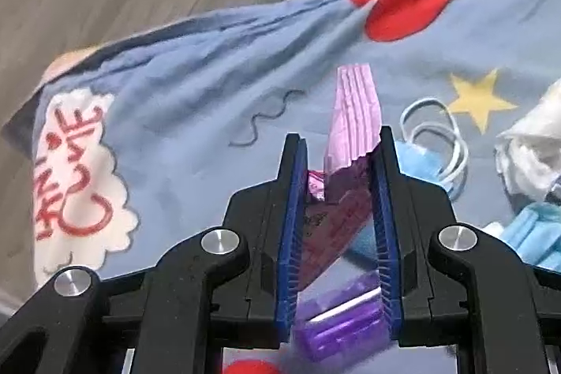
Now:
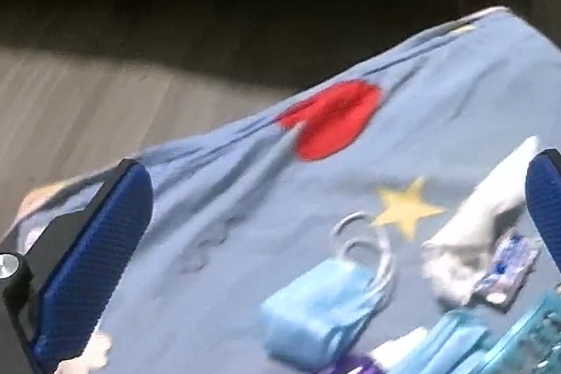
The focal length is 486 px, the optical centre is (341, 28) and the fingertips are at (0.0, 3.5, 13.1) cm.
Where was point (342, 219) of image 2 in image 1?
[412, 103]
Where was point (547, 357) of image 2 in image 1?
out of view
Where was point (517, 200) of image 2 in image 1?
out of view
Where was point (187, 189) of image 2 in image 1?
[243, 57]
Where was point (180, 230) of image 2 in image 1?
[229, 101]
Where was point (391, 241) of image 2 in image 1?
[463, 130]
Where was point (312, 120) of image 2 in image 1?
[384, 0]
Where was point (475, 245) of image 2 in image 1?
[556, 139]
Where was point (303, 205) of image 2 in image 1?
[369, 85]
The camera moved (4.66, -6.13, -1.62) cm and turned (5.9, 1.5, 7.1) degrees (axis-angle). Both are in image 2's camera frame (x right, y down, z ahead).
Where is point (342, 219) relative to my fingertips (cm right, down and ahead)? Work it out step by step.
Match in image 1: (412, 103)
Lens distortion: too large to triangulate
Depth by eye ≈ 33.5 cm
Right of the camera ≈ 0.1 cm
Down from the camera ≈ 14.0 cm
Offset = (right, down, depth) - fingertips = (0.1, 14.0, 33.5) - (0.0, 3.5, 13.1) = (0.1, 10.5, 20.4) cm
Between the fingers? no
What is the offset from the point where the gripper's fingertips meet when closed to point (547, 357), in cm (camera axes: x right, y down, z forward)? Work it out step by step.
Match in image 1: out of view, so can't triangulate
Depth by eye ≈ 22.2 cm
Right of the camera ≈ 12.3 cm
Down from the camera ≈ 19.7 cm
Offset = (right, down, depth) - fingertips = (12.3, 19.7, 22.2) - (0.0, 3.5, 13.1) = (12.3, 16.2, 9.1) cm
Between the fingers? no
